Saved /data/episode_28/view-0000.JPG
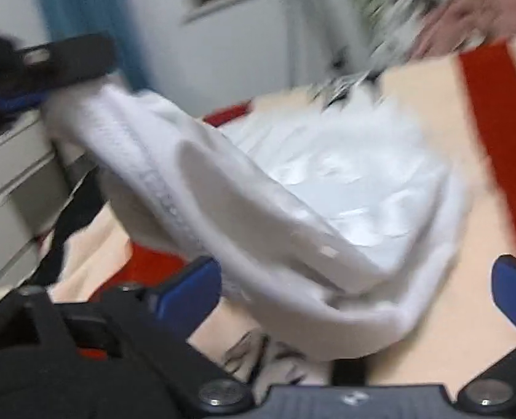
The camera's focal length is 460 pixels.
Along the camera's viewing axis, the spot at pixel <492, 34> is 1.00 meters out.
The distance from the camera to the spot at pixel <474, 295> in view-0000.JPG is 0.26 meters.
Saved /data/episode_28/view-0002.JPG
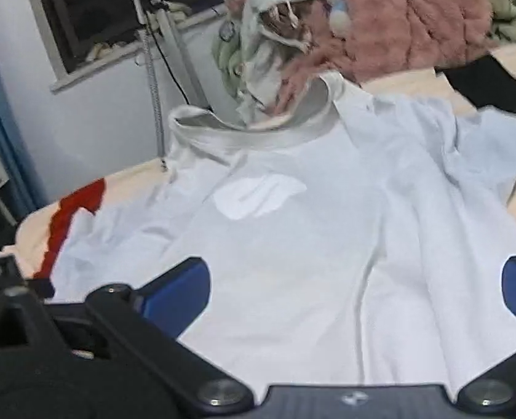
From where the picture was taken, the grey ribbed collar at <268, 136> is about 0.57 meters away.
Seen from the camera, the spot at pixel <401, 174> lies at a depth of 0.41 meters.
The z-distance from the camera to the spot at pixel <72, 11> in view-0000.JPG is 1.88 meters.
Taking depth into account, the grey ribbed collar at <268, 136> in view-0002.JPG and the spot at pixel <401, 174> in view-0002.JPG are 0.21 meters apart.
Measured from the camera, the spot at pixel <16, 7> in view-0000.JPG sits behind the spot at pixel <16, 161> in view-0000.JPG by 0.41 meters.
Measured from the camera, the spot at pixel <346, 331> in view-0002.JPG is 0.28 meters away.
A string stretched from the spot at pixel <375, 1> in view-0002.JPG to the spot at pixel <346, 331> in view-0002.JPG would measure 0.97 meters.
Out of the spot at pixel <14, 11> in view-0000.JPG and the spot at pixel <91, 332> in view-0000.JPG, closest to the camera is the spot at pixel <91, 332> in view-0000.JPG.
